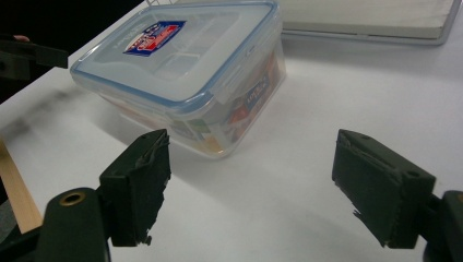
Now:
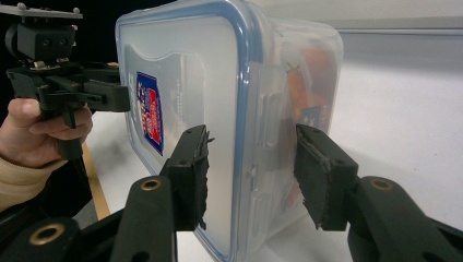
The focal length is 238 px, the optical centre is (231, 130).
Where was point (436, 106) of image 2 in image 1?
[316, 82]
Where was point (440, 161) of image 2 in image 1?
[315, 117]
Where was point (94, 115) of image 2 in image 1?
[8, 99]
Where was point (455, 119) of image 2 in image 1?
[326, 90]
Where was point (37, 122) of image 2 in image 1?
out of view
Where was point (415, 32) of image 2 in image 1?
[308, 33]
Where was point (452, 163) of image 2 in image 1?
[322, 118]
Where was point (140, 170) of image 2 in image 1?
[67, 147]
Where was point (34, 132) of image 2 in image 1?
out of view
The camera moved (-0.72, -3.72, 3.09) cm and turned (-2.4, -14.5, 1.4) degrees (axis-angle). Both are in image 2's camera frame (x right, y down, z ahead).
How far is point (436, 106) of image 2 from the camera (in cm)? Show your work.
Same point in image 1: (316, 82)
Lens distortion: small
Corrected for the turn = (316, 82) rotated by (2.4, 14.5, -1.4) degrees = (392, 61)
Shift in y = 61 - 106 = -45 px
Pixels from centre = 61 - 130 = -69 px
Depth = (focal length × move down - pixels from centre × move ahead) / shift = (238 × (-3.72) - (-69) × 3.09) / (-45) = (-885.36 - (-213.21)) / (-45) = -672.15 / (-45) = 14.9 cm
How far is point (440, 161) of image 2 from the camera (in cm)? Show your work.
Same point in image 1: (315, 117)
Lens distortion: small
Corrected for the turn = (315, 117) rotated by (2.4, 14.5, -1.4) degrees = (391, 101)
Shift in y = 101 - 161 = -60 px
Pixels from centre = 101 - 130 = -29 px
Depth = (focal length × move down - pixels from centre × move ahead) / shift = (238 × (-3.72) - (-29) × 3.09) / (-60) = (-885.36 - (-89.61)) / (-60) = -795.75 / (-60) = 13.3 cm
